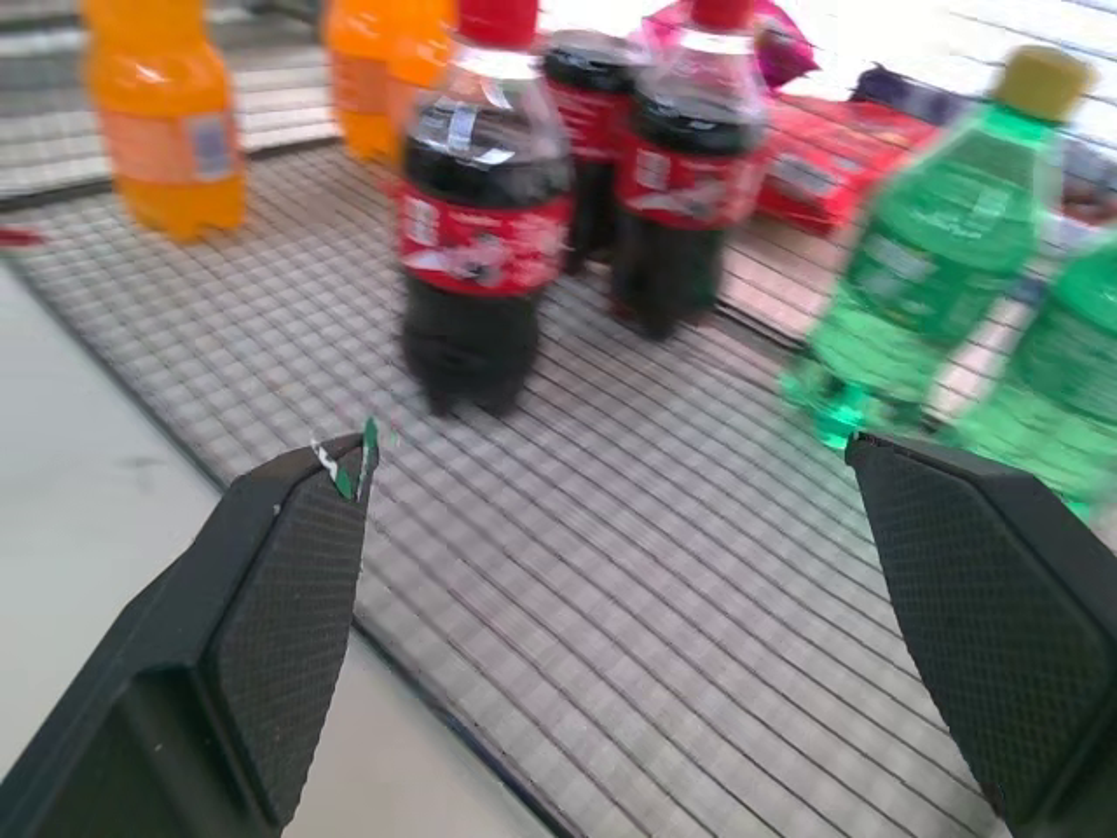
If a hand at the photo's centre reaches for the orange-drink bottle at (358, 42), does it go right or left? Answer: left
If a lamp at the camera lit two equally pale objects, which would get less light, the green soda bottle at (948, 240) or the orange-drink bottle at (358, 42)? Answer: the orange-drink bottle
Does the green soda bottle at (948, 240) fall inside the left half of the frame? Answer: no
To slide the green soda bottle at (948, 240) toward the centre of the photo, which side of it should you push on, left or right? Answer: right
